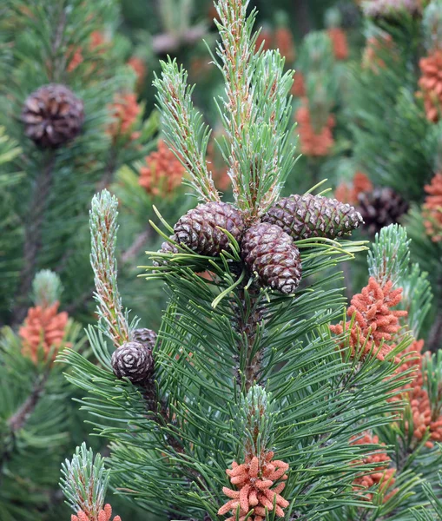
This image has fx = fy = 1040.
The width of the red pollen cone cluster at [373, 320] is 0.025 m.
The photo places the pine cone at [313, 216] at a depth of 0.452 m.
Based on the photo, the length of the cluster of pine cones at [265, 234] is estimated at 0.085 m.
